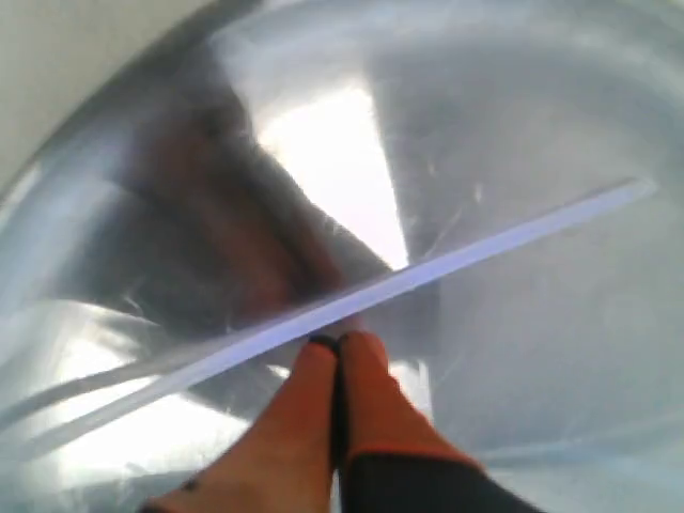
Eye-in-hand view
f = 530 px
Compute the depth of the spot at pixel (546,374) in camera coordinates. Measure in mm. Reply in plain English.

The camera's distance to the spot at pixel (546,374) comes out to 151 mm.

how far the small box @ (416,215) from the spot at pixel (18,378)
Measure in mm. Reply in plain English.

I don't see any small box in this image.

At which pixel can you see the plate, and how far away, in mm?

(534,107), 132 mm

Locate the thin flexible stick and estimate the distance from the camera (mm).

(513,238), 139 mm

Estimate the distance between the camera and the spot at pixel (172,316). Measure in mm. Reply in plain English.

The camera is separated from the spot at pixel (172,316) by 128 mm.

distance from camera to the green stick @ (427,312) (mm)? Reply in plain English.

No green stick in view, so I can't say.

